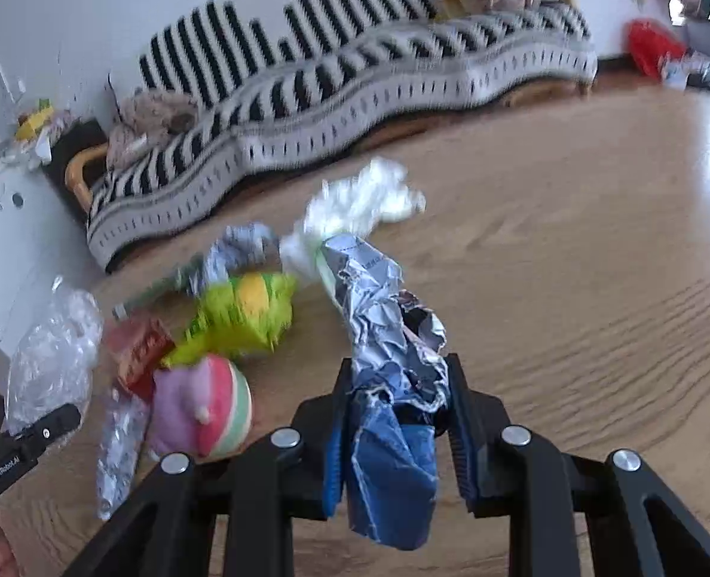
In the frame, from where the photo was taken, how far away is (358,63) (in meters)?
0.81

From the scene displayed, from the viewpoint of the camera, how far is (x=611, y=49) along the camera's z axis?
4.466ft

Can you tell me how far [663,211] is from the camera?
7.42 inches

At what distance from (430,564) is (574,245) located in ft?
0.66

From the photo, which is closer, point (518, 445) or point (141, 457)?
point (518, 445)

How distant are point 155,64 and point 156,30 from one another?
0.18 metres

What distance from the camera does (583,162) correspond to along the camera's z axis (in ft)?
0.84

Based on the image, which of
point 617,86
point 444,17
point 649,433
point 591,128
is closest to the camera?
point 649,433

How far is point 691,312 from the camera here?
0.447 feet

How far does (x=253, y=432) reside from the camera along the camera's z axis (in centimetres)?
20.0

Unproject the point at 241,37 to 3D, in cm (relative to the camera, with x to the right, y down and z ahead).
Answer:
(-46.2, -93.5, 111.0)

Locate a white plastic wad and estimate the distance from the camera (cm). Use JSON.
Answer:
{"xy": [362, 198], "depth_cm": 28.4}

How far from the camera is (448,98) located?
823 mm

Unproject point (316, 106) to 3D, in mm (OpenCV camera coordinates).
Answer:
(-104, -443, 821)

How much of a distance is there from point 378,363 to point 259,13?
1.49 metres

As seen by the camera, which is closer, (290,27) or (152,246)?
(152,246)

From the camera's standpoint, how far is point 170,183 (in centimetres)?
88.2

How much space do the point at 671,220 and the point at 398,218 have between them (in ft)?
0.70
